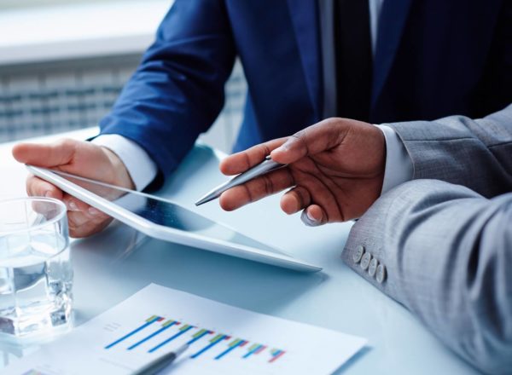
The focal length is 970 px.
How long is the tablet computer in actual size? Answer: Lengthwise, the tablet computer comes in at around 10.6 inches.
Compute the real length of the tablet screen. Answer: The overall length of the tablet screen works out to 8.7 inches.
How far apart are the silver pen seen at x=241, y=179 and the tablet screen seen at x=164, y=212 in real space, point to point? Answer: The segment joining the silver pen seen at x=241, y=179 and the tablet screen seen at x=164, y=212 has a length of 3.5 inches.
